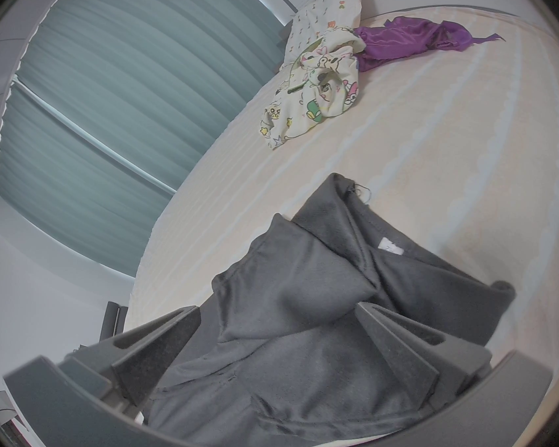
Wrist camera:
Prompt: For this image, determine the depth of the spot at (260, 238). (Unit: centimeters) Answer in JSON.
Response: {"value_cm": 21.0}

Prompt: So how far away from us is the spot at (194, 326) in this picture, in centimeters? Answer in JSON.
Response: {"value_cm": 8.0}

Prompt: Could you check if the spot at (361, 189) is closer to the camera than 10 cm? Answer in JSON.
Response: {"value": false}

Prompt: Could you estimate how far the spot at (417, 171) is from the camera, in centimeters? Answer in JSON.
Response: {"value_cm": 13.0}

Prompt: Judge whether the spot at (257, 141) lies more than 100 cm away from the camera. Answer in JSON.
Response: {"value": false}

